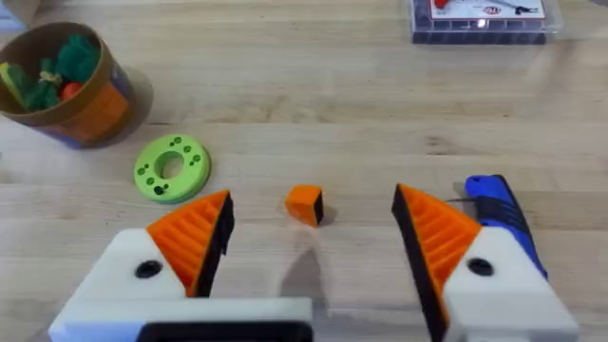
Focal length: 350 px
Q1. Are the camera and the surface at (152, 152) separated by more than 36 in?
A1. No

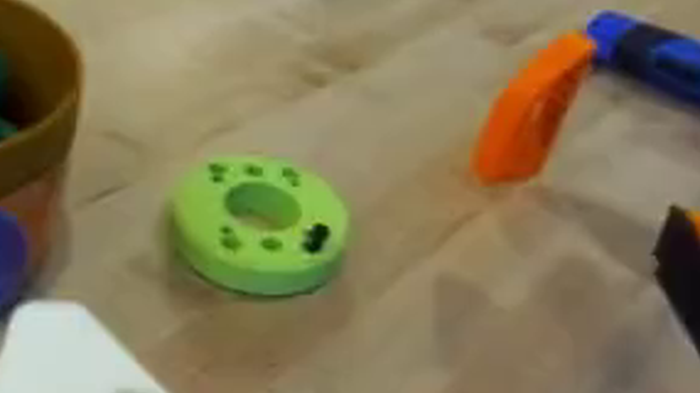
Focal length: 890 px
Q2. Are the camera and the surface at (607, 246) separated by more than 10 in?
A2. Yes

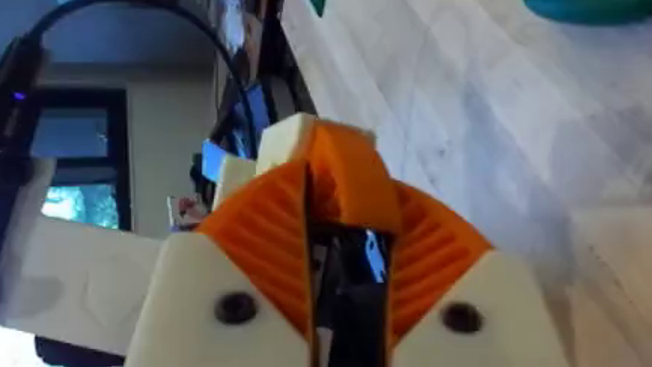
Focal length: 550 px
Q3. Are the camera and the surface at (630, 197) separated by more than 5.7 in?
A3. Yes

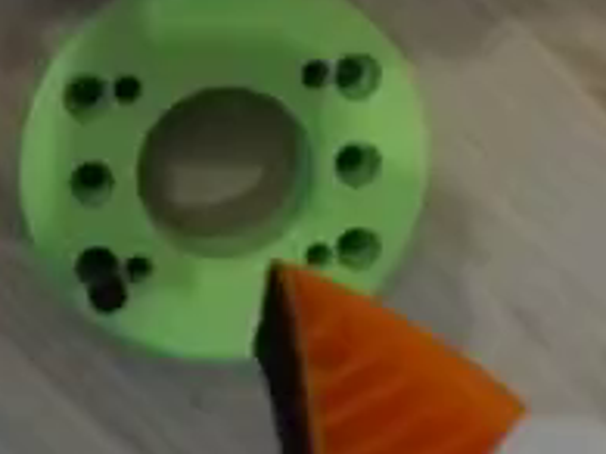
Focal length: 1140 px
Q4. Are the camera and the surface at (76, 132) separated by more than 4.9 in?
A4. Yes

